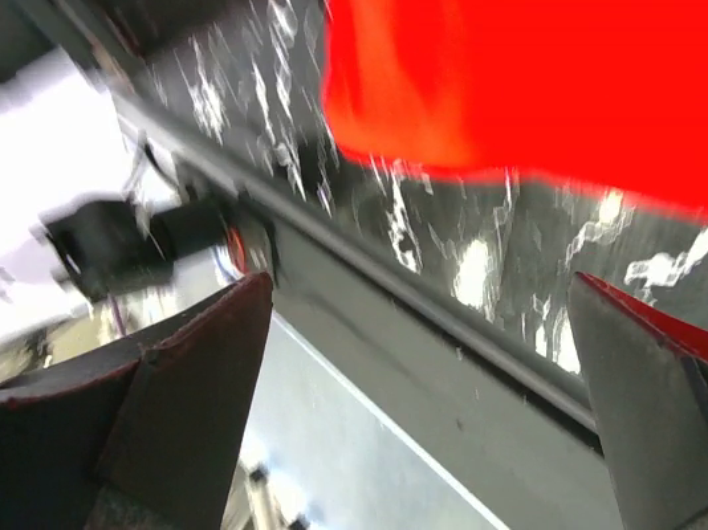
What's the fingertip-to-target distance if the target is the red cloth at (641, 43)?
[1] 41.3 centimetres [2] 78.5 centimetres [3] 11.5 centimetres [4] 21.8 centimetres
Answer: 3
